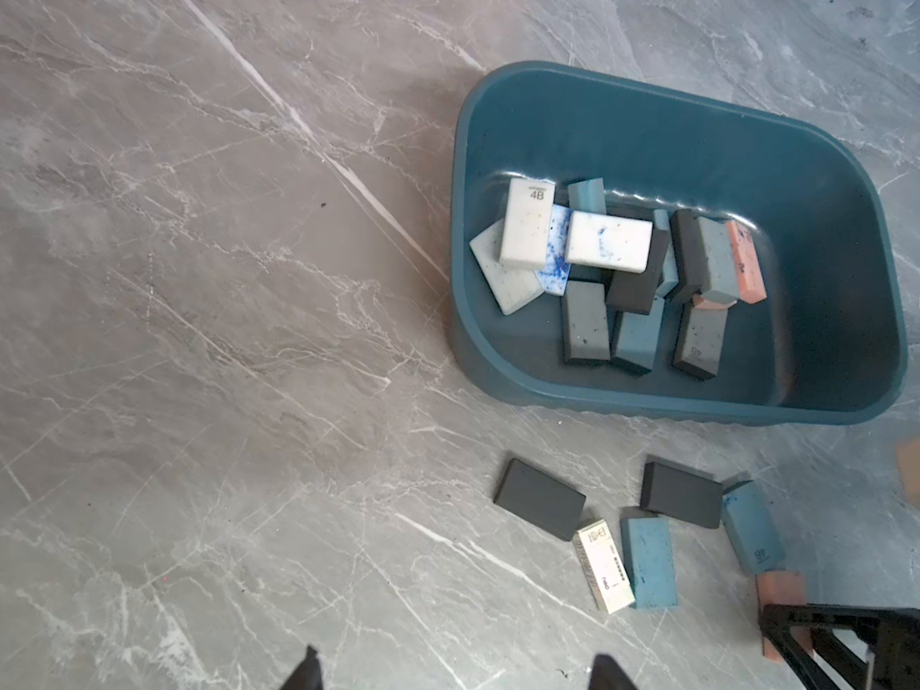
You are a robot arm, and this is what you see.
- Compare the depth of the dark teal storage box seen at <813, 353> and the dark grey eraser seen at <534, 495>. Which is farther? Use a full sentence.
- Looking at the dark teal storage box seen at <813, 353> and the dark grey eraser seen at <534, 495>, the one further back is the dark teal storage box.
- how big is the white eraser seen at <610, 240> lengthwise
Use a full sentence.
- The maximum extent of the white eraser seen at <610, 240> is roughly 4.5cm.
